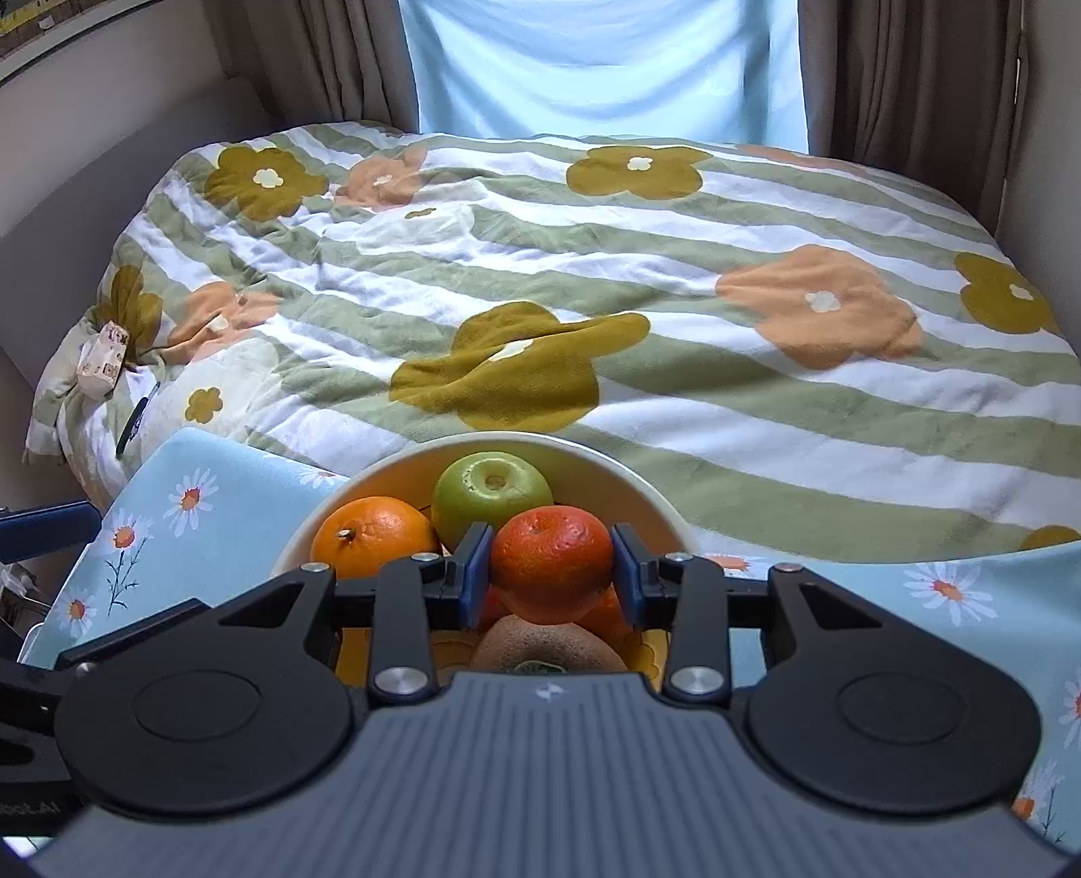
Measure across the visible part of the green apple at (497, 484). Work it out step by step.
Physical size ≈ 4.8 cm
Edges: (431, 516), (534, 468)
Apparent size = √((534 - 431)² + (516 - 468)²) = 114 px
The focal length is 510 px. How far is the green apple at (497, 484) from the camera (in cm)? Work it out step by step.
Depth = focal length × physical size / apparent size = 510 × 4.8 / 114 = 21.5 cm
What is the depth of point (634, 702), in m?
0.05
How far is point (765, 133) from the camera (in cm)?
112.4
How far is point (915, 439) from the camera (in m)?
0.43
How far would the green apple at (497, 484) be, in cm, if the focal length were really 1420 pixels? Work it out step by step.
Depth = focal length × physical size / apparent size = 1420 × 4.8 / 114 = 59.8 cm
